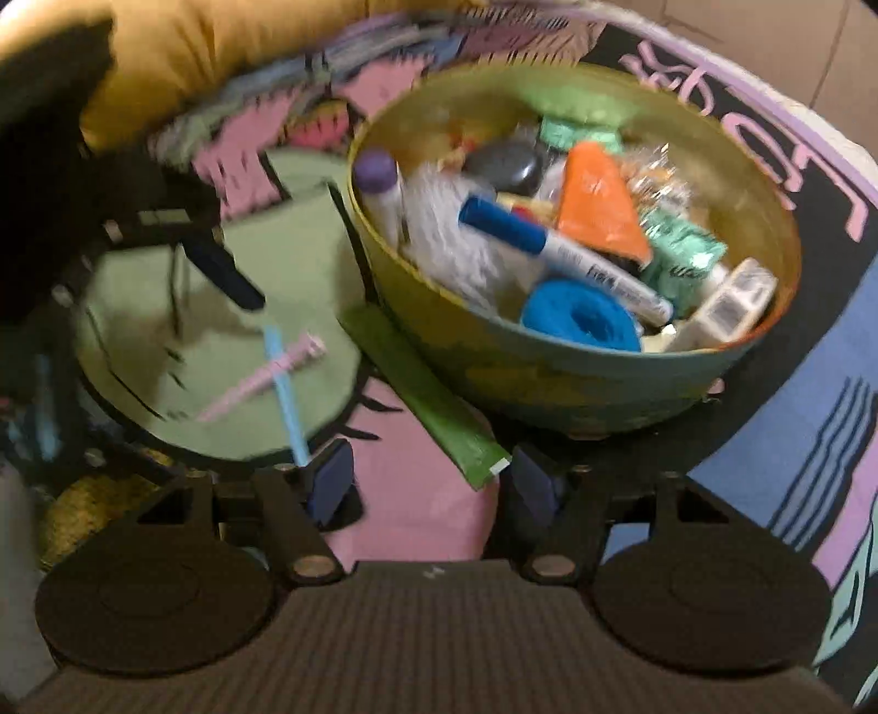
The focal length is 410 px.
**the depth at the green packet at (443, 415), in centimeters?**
19.2 cm

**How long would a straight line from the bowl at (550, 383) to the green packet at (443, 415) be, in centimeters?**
5.9 cm

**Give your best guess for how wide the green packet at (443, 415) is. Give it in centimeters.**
2.0 cm

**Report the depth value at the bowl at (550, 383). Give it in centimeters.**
15.3 cm

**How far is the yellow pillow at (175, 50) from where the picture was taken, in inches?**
11.9 in

